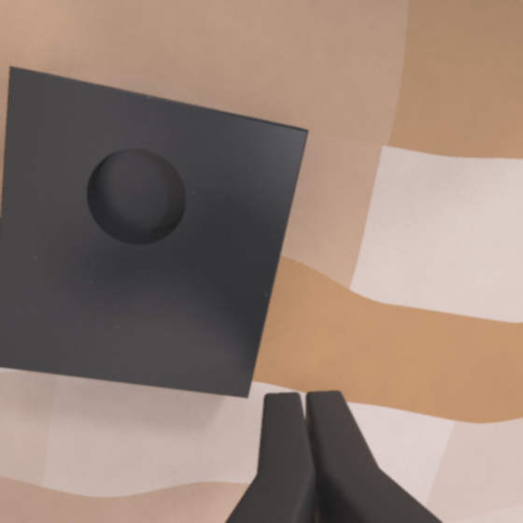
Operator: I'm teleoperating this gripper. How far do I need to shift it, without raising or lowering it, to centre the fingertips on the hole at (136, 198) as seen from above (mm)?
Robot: 56mm.
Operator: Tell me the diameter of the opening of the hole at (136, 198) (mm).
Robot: 20mm.
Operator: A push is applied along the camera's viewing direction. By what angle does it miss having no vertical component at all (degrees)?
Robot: 71°.
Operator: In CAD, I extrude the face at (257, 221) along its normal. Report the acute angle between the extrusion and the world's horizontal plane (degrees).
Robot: 90°.
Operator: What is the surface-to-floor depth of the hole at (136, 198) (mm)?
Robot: 10mm.
